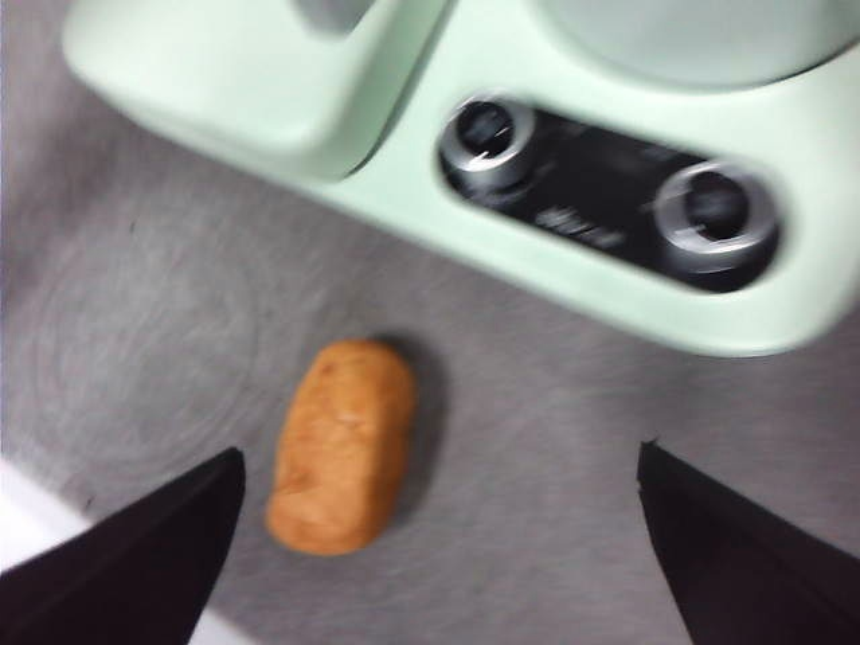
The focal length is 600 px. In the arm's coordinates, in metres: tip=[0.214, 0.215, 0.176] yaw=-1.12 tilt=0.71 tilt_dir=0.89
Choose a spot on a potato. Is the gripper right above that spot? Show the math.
Potato: at (344, 437)
Spot straight below the gripper: (562, 475)
Offset right in the image ≈ -0.081 m
Offset up in the image ≈ 0.014 m
Image right, in the arm's axes = (cos(yaw), sin(yaw)) = (cos(-1.12), sin(-1.12)) = (0.436, -0.900)
Image up, in the arm's axes = (-sin(yaw), cos(yaw)) = (0.900, 0.436)
Move = offset right × image right + offset up × image up = -0.081 × (0.436, -0.900) + 0.014 × (0.900, 0.436) = (-0.023, 0.079) m
Target = tip + move = (0.214, 0.215) + (-0.023, 0.079) = (0.191, 0.294) m
Length of the move = √((-0.023)² + 0.079²) = 0.082 m
Lined up (within 0.02 m)? 0.082 ≥ 0.02, so no
